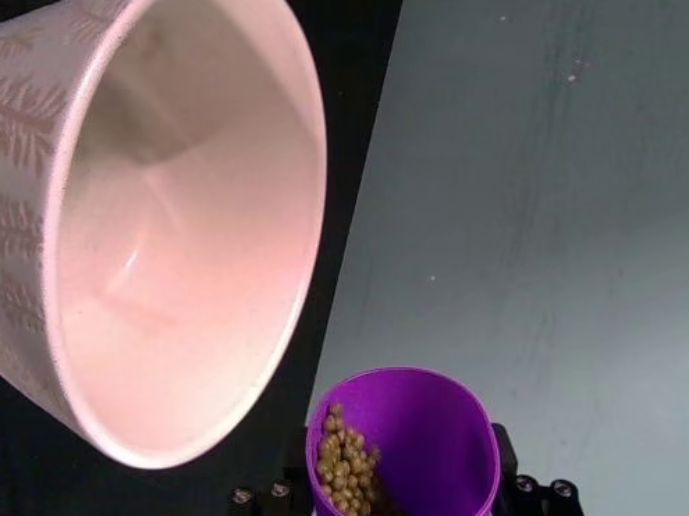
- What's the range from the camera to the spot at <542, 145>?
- About 772 millimetres.
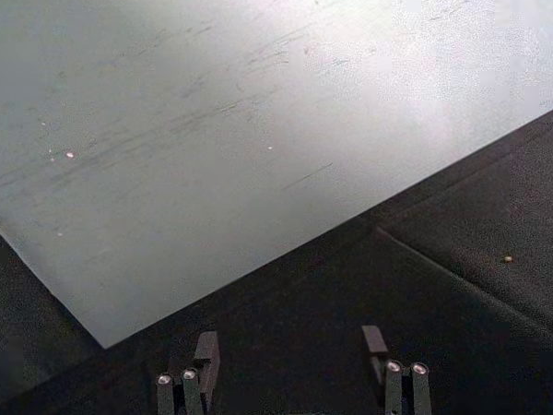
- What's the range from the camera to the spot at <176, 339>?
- About 379 millimetres.
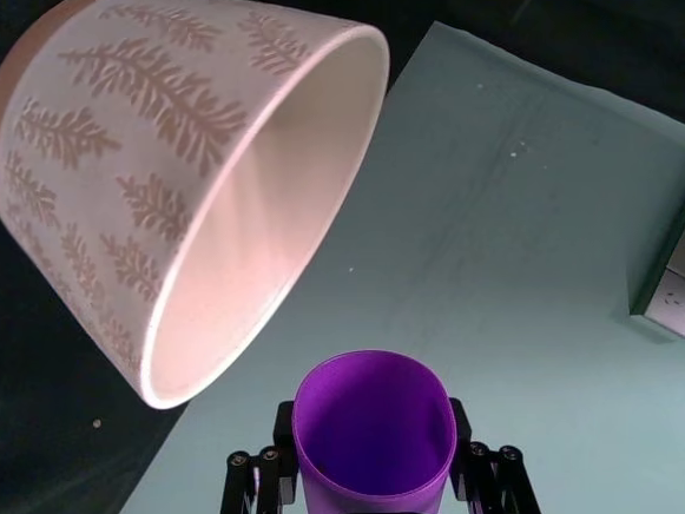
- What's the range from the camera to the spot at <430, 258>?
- About 797 millimetres.
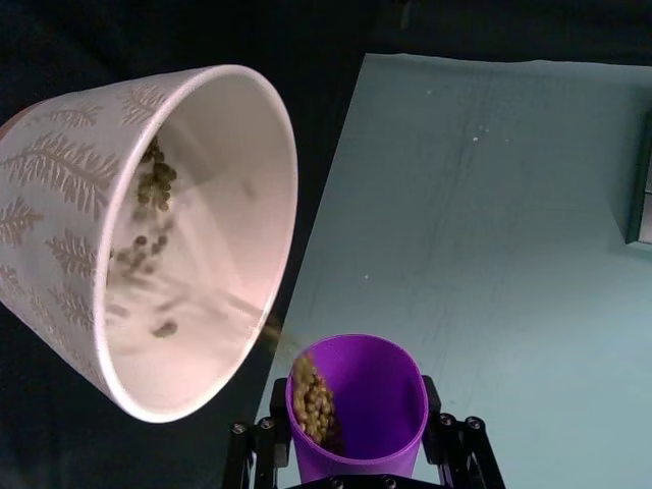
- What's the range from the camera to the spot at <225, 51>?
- About 258 millimetres.
